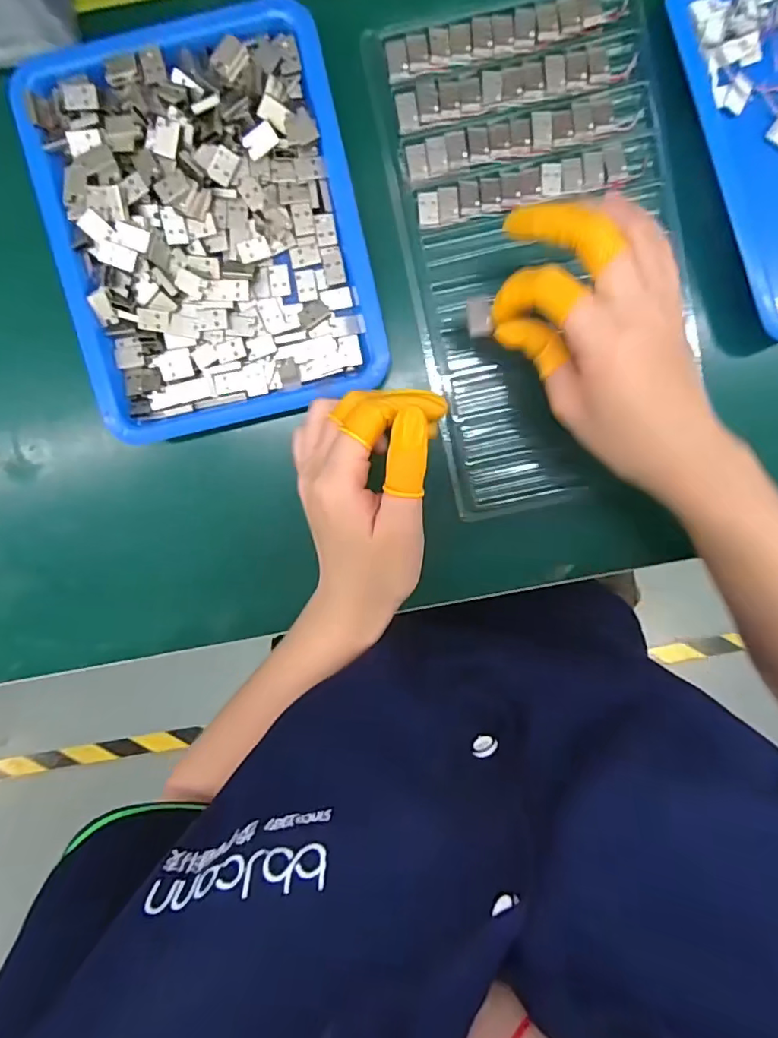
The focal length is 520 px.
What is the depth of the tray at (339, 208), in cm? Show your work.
Opposite edges: (152, 25), (253, 421)
Actual span ≈ 23.6 cm
Span in the image = √((253 − 152)² + (421 − 25)²) = 409 px
Distance from the camera = focal length × actual span / span in the image = 520 × 23.6 / 409 = 30.0 cm
